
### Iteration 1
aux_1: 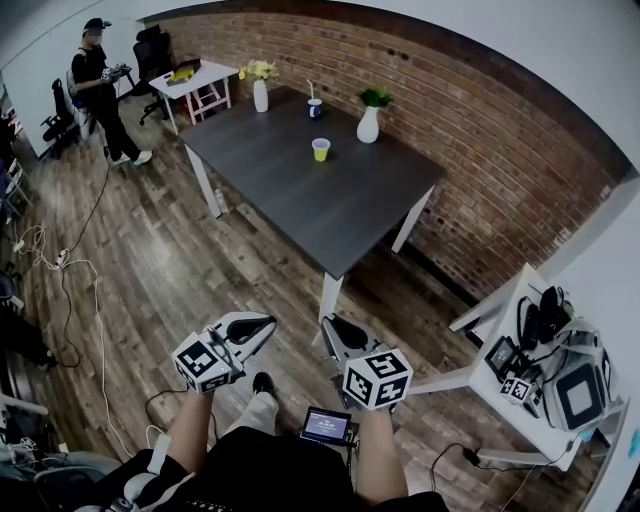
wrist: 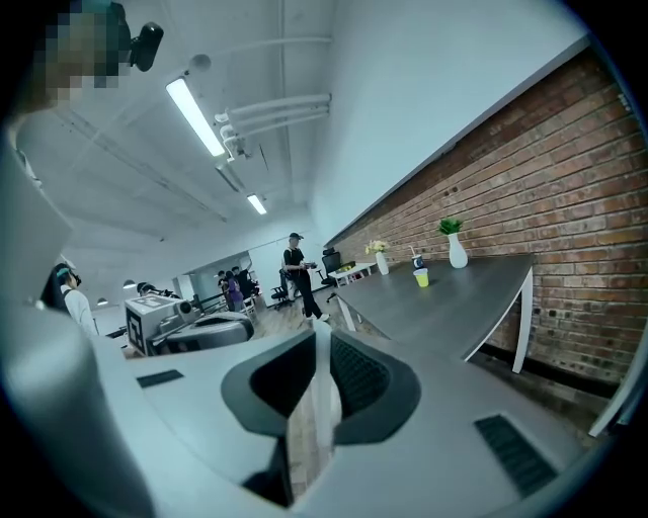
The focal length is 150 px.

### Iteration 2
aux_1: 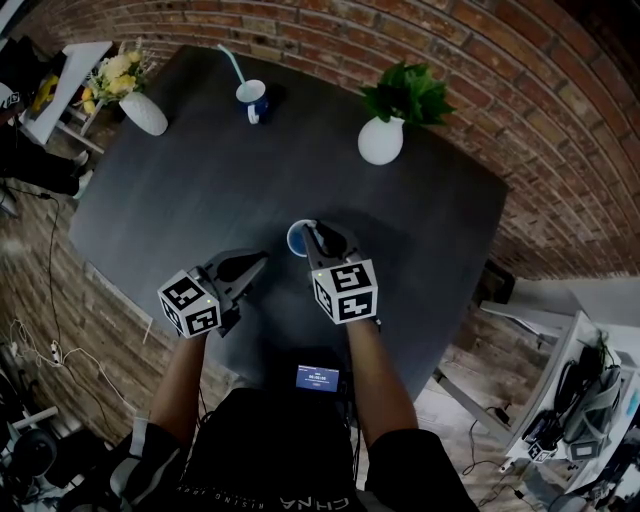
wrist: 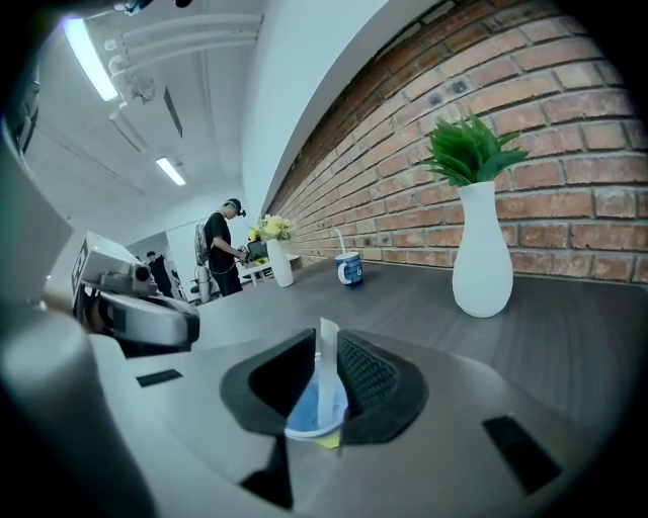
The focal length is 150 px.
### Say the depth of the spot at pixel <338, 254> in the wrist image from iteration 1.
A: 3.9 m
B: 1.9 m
A

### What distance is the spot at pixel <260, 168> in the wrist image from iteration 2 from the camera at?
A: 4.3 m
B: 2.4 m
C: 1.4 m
C

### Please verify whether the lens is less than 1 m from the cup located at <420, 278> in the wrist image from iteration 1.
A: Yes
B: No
A

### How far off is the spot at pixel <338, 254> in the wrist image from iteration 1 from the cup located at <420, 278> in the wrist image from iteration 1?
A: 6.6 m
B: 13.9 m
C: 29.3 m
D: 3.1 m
D

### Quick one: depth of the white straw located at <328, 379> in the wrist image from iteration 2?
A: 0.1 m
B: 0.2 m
A

